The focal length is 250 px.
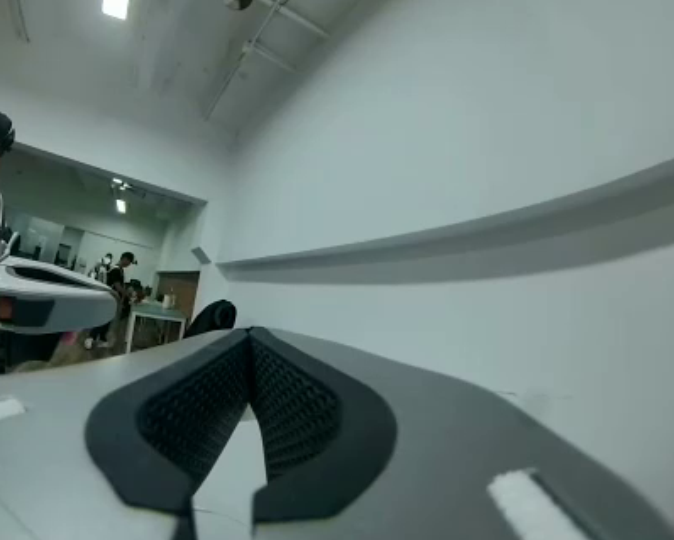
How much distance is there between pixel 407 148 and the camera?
935 millimetres

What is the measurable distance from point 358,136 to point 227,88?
5.966 ft

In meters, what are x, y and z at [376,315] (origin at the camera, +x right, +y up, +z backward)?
(0.175, -0.200, -1.174)

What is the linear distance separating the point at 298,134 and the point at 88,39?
252.5cm

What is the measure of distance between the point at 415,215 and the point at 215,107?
257.9cm

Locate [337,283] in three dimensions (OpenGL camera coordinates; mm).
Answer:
(5, -71, -1371)

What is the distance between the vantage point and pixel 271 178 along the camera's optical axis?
69.49 inches

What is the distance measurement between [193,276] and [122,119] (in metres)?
2.574

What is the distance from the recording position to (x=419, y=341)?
1.011 meters

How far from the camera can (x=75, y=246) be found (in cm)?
335.4

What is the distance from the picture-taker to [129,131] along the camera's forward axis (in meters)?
1.736

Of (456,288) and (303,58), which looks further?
(303,58)

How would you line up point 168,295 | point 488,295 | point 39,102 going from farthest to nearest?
point 168,295 > point 39,102 > point 488,295

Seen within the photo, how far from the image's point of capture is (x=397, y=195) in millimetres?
962

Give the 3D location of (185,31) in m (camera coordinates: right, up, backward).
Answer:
(-1.163, 1.992, -1.245)

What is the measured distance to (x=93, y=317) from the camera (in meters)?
0.131

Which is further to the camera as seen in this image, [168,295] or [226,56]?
[168,295]

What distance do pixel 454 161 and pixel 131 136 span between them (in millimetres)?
2824

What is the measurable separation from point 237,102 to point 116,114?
137.8 centimetres

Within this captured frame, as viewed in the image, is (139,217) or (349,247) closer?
(349,247)

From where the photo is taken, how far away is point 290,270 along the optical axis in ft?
5.599

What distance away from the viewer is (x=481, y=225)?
80.1 centimetres

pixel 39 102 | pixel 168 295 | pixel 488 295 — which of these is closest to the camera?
pixel 488 295
